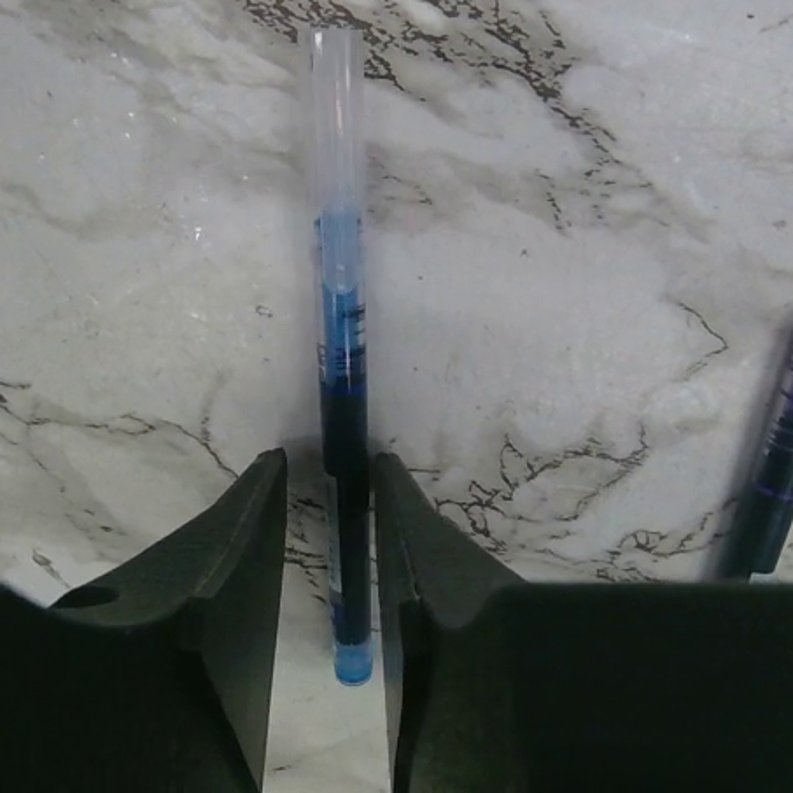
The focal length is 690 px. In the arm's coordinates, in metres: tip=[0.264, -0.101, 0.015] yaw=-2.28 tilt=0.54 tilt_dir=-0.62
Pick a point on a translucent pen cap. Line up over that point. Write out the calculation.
Translucent pen cap: at (335, 49)
Where the gripper would land: (331, 468)
Offset right in the picture ~ 0.002 m
Offset up in the picture ~ 0.082 m
Picture right, in the arm's axes = (cos(yaw), sin(yaw)) = (cos(-2.28), sin(-2.28)) = (-0.651, -0.759)
Picture up, in the arm's axes = (-sin(yaw), cos(yaw)) = (0.759, -0.651)
Move = offset right * picture right + offset up * picture up = 0.002 * (-0.651, -0.759) + 0.082 * (0.759, -0.651) = (0.061, -0.055) m
Target = tip + move = (0.264, -0.101) + (0.061, -0.055) = (0.325, -0.156) m
Length of the move = sqrt(0.061**2 + (-0.055)**2) = 0.082 m
Lined up before the move (within 0.02 m)? 0.082 >= 0.02, so no
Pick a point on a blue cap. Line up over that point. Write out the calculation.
Blue cap: at (350, 657)
Where the gripper would land: (331, 468)
Offset right in the picture ~ 0.004 m
Offset up in the picture ~ -0.052 m
Picture right, in the arm's axes = (cos(yaw), sin(yaw)) = (cos(-2.28), sin(-2.28)) = (-0.651, -0.759)
Picture up, in the arm's axes = (-sin(yaw), cos(yaw)) = (0.759, -0.651)
Move = offset right * picture right + offset up * picture up = 0.004 * (-0.651, -0.759) + (-0.052) * (0.759, -0.651) = (-0.042, 0.031) m
Target = tip + move = (0.264, -0.101) + (-0.042, 0.031) = (0.222, -0.070) m
Length of the move = sqrt((-0.042)**2 + 0.031**2) = 0.052 m
Lined up before the move (within 0.02 m)? 0.052 >= 0.02, so no
